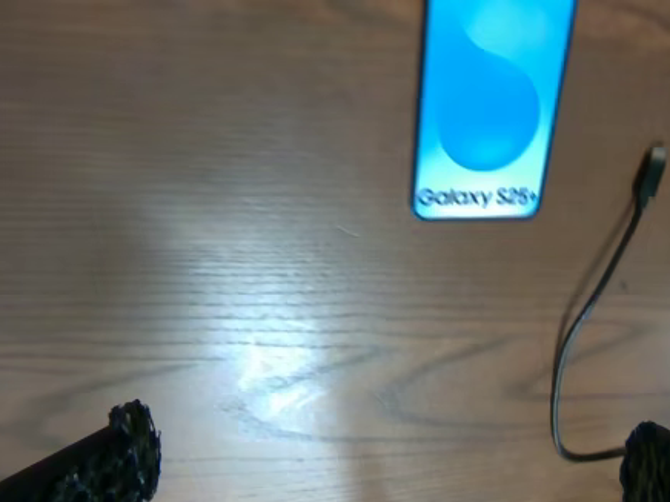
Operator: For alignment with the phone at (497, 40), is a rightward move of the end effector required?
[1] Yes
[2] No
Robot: [1]
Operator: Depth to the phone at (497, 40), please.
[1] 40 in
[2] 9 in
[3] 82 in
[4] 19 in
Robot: [2]
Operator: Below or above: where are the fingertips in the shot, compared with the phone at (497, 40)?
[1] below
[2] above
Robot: [1]
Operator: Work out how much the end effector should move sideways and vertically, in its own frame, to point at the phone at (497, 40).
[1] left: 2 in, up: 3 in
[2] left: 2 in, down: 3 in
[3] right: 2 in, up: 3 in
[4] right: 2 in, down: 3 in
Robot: [3]
